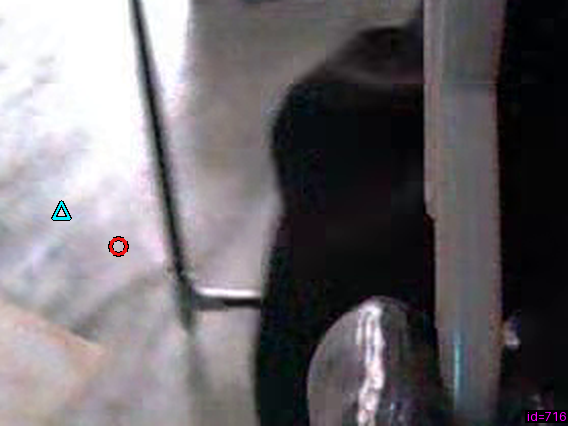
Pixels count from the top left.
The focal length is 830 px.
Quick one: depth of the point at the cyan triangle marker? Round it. About 105 cm
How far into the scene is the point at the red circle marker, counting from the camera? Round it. About 100 cm
